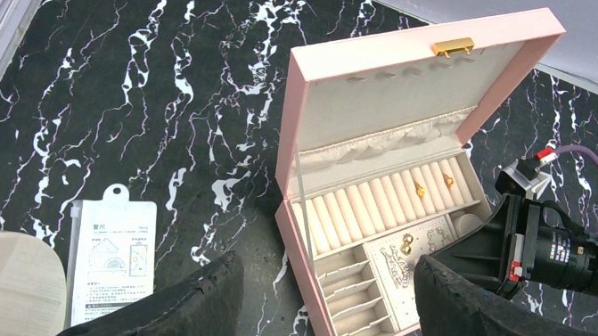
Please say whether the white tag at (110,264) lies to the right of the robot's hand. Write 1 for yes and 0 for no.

0

